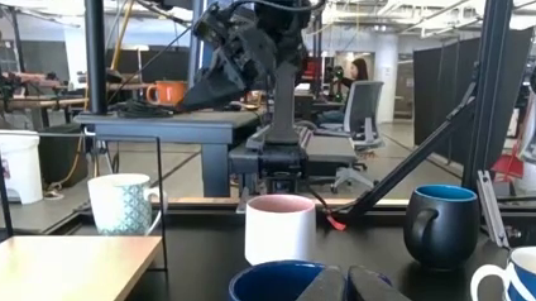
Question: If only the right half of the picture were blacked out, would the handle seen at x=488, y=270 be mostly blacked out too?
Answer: Yes.

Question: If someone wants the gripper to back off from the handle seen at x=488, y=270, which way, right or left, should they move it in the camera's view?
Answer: Left.

